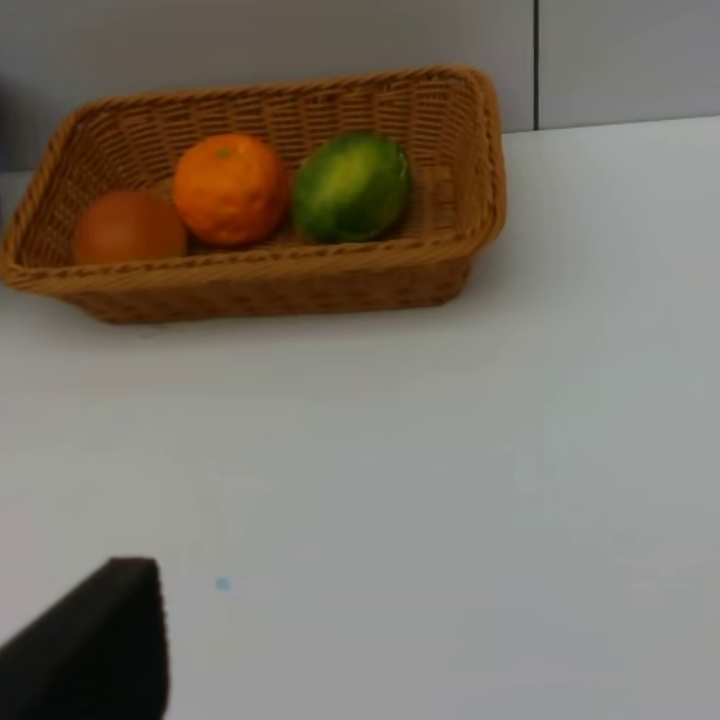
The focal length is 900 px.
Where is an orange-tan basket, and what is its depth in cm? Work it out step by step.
Location: (254, 284)
Edge pixels: (11, 219), (505, 180)
Span in pixels = √((505 − 11)² + (219 − 180)²) = 496 px
Real span ≈ 28.8 cm
Distance from the camera = focal length × real span / span in pixels = 900 × 28.8 / 496 = 52.3 cm
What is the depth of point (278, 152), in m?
0.63
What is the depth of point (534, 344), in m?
0.52
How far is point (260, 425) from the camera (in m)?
0.50
